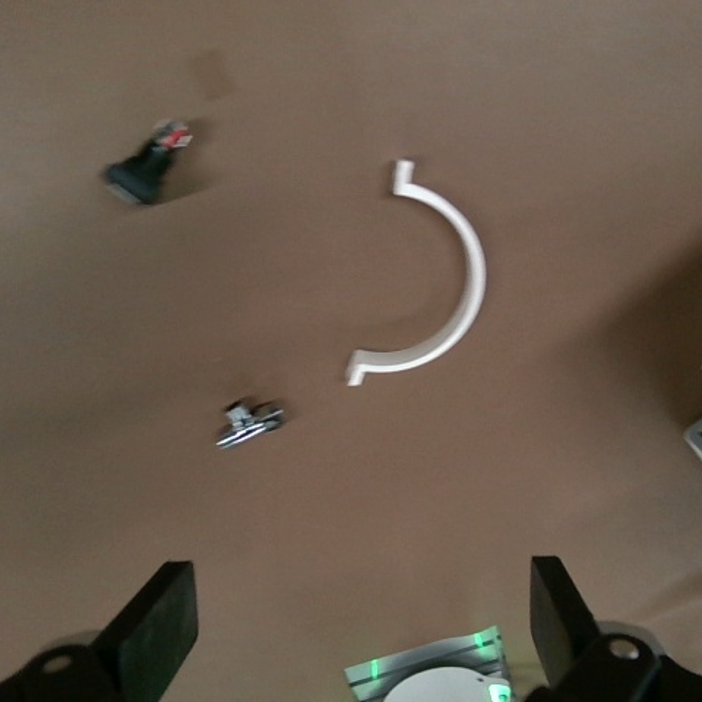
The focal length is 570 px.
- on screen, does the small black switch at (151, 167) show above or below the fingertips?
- above
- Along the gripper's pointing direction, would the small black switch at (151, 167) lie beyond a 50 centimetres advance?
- no
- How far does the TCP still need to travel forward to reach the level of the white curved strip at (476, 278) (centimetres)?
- roughly 33.0 centimetres
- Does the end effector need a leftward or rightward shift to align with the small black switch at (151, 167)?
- left
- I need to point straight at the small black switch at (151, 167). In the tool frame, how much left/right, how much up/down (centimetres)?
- left 16.7 centimetres and up 17.5 centimetres
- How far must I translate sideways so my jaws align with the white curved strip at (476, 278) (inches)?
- right 2.9 inches
